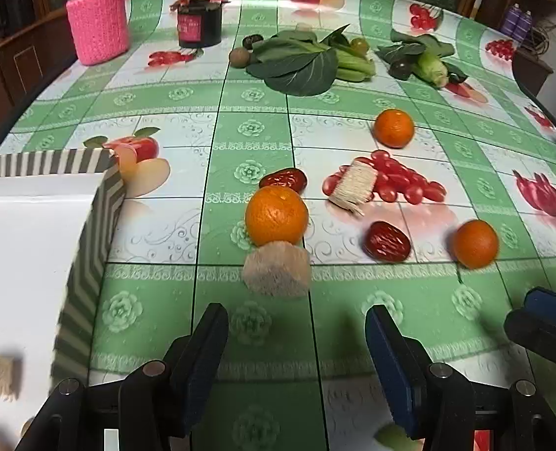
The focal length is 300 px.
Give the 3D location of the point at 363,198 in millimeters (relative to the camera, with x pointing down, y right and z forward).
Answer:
(-16, 49, 171)

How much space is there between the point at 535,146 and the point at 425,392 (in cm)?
40.8

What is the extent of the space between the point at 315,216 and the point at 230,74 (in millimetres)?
195

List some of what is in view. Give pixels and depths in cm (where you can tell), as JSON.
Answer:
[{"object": "dark jar", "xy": [199, 23], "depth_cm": 30.2}, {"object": "striped white tray", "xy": [92, 233], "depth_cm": 13.1}, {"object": "beige cake block", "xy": [276, 270], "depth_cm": 13.1}, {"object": "kiwi", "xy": [239, 56], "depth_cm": 28.2}, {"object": "pink-sleeved jar", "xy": [97, 6]}]

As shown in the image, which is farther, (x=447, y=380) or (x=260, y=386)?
(x=260, y=386)

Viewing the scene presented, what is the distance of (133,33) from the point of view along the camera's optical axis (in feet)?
1.230

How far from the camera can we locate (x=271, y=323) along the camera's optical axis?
141mm

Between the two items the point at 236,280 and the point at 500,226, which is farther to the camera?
the point at 500,226

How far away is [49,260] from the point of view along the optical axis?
0.467ft

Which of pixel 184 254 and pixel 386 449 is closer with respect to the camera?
pixel 386 449

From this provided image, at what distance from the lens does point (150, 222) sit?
0.559ft

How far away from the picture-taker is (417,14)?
400mm

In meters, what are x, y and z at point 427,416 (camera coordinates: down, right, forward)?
(0.050, 0.039, 0.061)

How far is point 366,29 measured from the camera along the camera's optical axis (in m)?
0.413

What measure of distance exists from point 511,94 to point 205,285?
1.914ft

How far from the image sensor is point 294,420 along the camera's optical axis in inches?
4.43

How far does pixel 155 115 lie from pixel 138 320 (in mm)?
176

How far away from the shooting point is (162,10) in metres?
0.392
